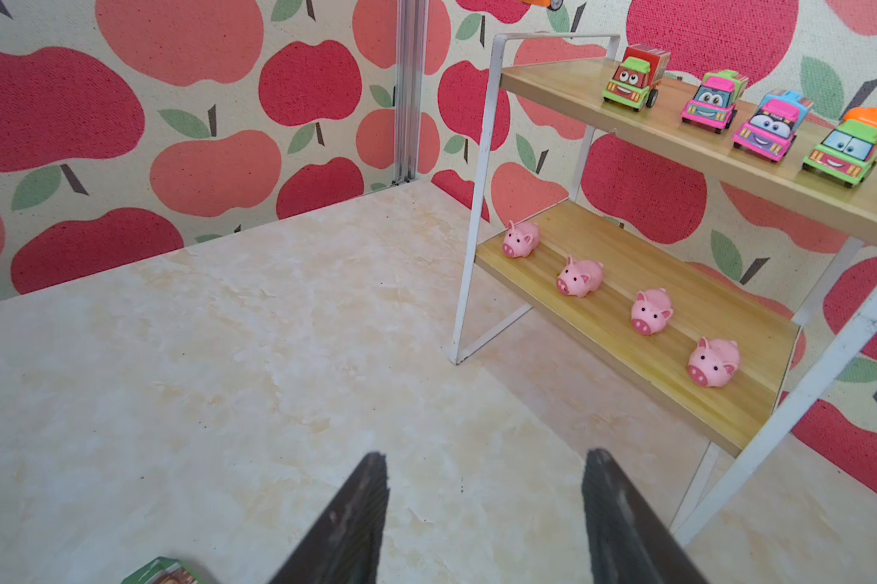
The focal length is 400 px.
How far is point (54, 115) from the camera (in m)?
0.49
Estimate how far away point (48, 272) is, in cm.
55.0
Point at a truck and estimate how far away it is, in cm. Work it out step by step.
Location: (632, 87)
Endpoints: (626, 105), (646, 45)
Size in pixels = √((646 - 626)² + (105 - 45)²) = 63 px
Physical size ≈ 4.3 cm
Distance from the camera = focal length × physical size / size in pixels = 400 × 4.3 / 63 = 27.3 cm
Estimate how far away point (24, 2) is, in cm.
43.2
